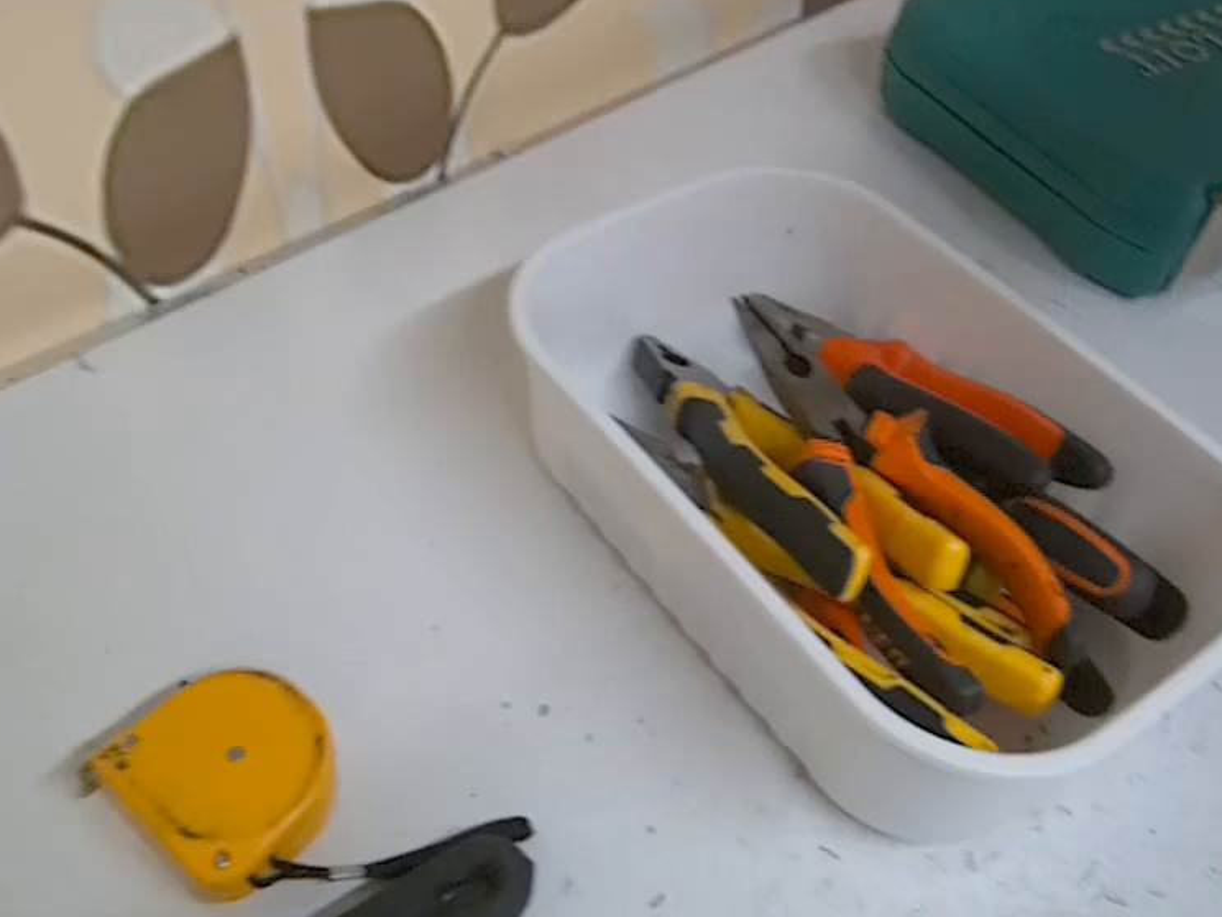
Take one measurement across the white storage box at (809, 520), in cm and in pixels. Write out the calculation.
Physical size ≈ 16.8 cm
Opposite edges: (685, 629), (1040, 319)
Apparent size = √((1040 − 685)² + (629 − 319)²) = 471 px
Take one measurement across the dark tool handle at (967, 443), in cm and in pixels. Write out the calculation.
Physical size ≈ 7.6 cm
Opposite edges: (856, 368), (1039, 491)
Apparent size = √((1039 − 856)² + (491 − 368)²) = 220 px
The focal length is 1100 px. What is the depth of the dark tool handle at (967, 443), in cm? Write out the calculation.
Distance = focal length × physical size ÷ apparent size = 1100 × 7.6 ÷ 220 = 38.0 cm
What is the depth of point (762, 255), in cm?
45.7
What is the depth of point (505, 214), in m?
0.52
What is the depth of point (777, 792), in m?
0.34
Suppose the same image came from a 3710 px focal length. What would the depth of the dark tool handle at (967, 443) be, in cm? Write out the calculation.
Distance = focal length × physical size ÷ apparent size = 3710 × 7.6 ÷ 220 = 128.2 cm
